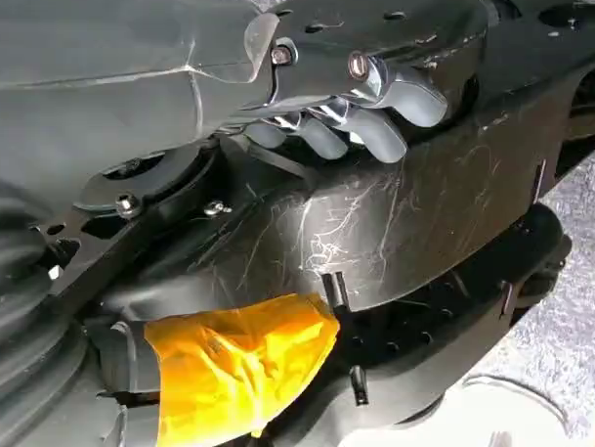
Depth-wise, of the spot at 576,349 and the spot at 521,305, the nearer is the spot at 521,305.
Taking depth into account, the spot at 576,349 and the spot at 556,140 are 54 centimeters apart.
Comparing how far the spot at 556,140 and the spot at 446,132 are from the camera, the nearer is the spot at 446,132.
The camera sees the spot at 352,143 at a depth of 15 centimeters.
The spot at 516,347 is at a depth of 64 centimeters.
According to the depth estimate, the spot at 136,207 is 14 centimeters from the camera.
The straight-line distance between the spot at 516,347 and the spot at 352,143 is 63 centimeters.
